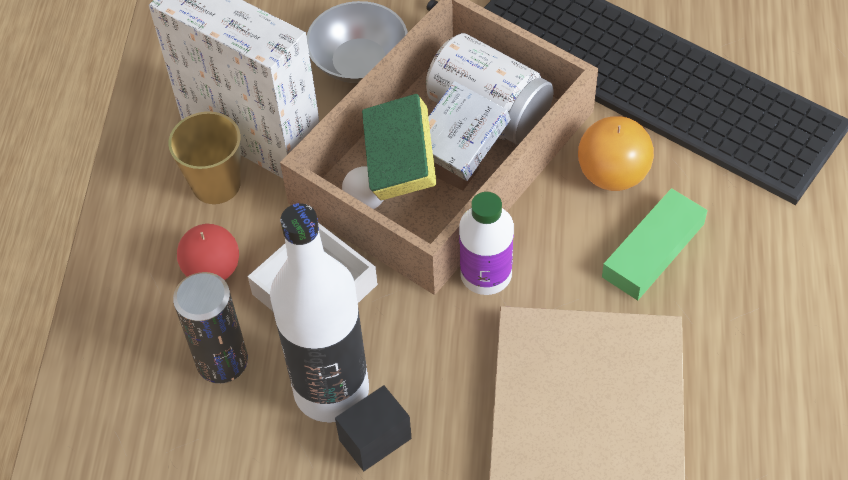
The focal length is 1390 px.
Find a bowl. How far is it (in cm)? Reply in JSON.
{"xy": [353, 39], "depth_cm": 164.2}
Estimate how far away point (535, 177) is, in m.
1.525
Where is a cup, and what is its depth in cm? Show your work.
Location: (208, 148)
Edge pixels: (204, 112), (204, 202)
Span in the image = 202 - 112 = 90 px
Actual span ≈ 9.8 cm
Depth = focal length · actual span / span in the image = 1390 · 9.8 / 90 = 151.4 cm
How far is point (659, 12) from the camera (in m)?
1.655
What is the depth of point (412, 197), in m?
1.514
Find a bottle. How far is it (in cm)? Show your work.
Location: (318, 321)
Edge pixels: (276, 321), (357, 303)
Span in the image = √((357 - 276)² + (321 - 303)²) = 83 px
Actual span ≈ 7.3 cm
Depth = focal length · actual span / span in the image = 1390 · 7.3 / 83 = 122.3 cm
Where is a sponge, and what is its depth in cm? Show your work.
Location: (398, 147)
Edge pixels: (392, 101), (403, 193)
Span in the image = √((403 - 392)² + (193 - 101)²) = 93 px
Actual span ≈ 10.1 cm
Depth = focal length · actual span / span in the image = 1390 · 10.1 / 93 = 151.0 cm
